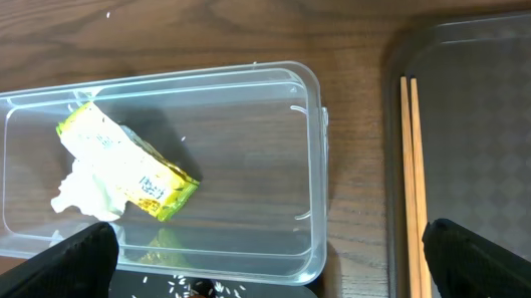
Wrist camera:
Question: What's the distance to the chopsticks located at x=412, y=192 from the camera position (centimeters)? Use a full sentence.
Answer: From the viewpoint of this photo, the chopsticks located at x=412, y=192 is 26 cm away.

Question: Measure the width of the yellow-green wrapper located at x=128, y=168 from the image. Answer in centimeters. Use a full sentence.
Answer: The physical width of the yellow-green wrapper located at x=128, y=168 comes out to 5 cm.

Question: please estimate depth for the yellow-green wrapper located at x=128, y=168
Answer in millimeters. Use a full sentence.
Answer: From the viewpoint of this photo, the yellow-green wrapper located at x=128, y=168 is 294 mm away.

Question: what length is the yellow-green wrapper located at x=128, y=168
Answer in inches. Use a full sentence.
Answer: At full length, the yellow-green wrapper located at x=128, y=168 measures close to 5 in.

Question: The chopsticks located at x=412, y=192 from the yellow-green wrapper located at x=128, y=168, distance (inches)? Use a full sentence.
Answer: The estimated distance from the yellow-green wrapper located at x=128, y=168 to the chopsticks located at x=412, y=192 is 10 in.

